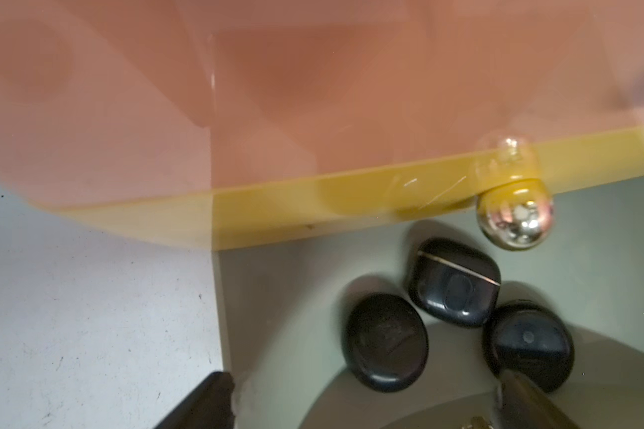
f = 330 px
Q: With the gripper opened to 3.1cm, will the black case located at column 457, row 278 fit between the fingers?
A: No
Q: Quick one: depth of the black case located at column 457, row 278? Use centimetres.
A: That's 20.0cm.
